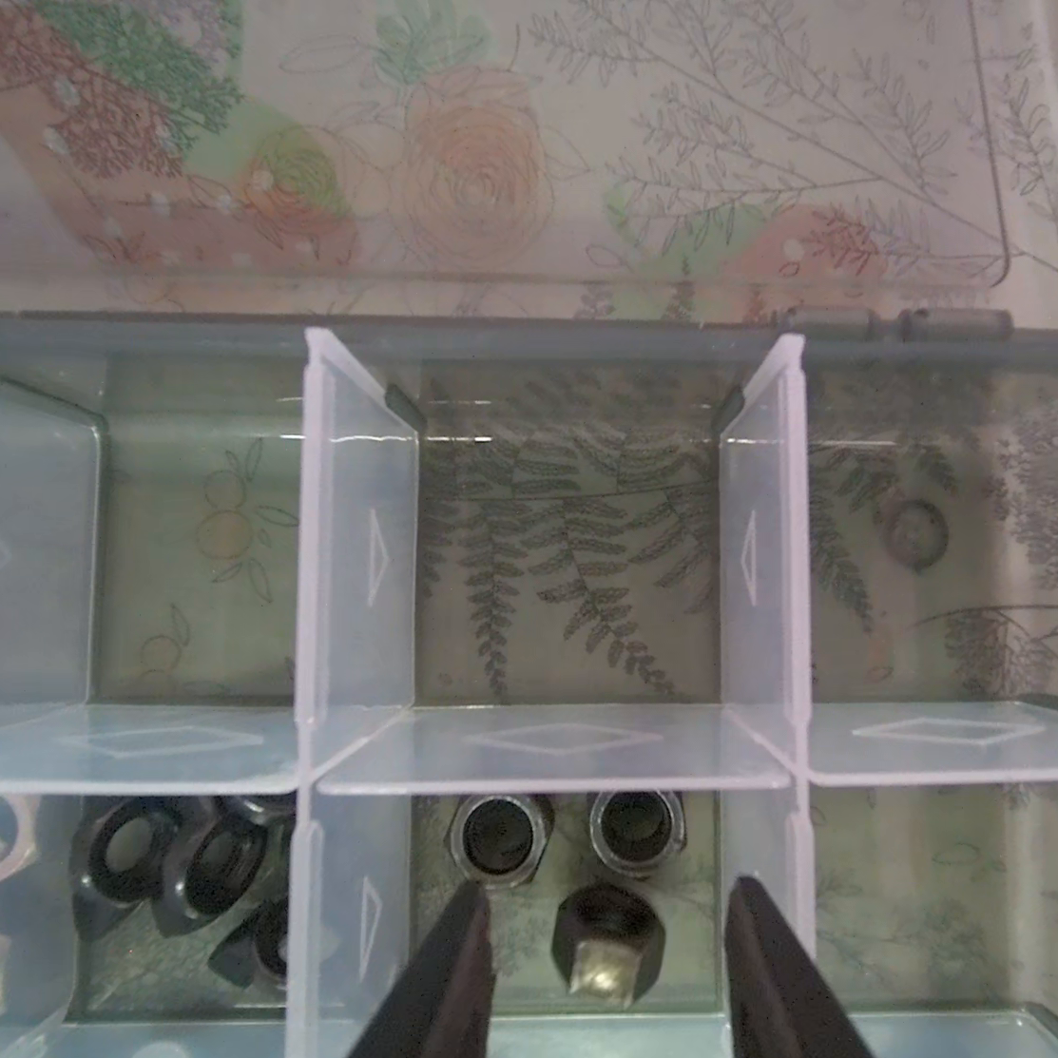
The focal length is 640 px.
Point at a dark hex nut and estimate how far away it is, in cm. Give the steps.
Location: (610, 932)
Endpoints: (555, 930), (662, 957)
Apparent span = sqrt((662 - 555)^2 + (957 - 930)^2) = 110 px
True span ≈ 2.4 cm
Depth = focal length * true span / apparent span = 640 * 2.4 / 110 = 14.0 cm
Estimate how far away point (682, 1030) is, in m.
0.143
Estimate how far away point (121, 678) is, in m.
0.147
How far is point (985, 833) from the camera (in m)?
0.152
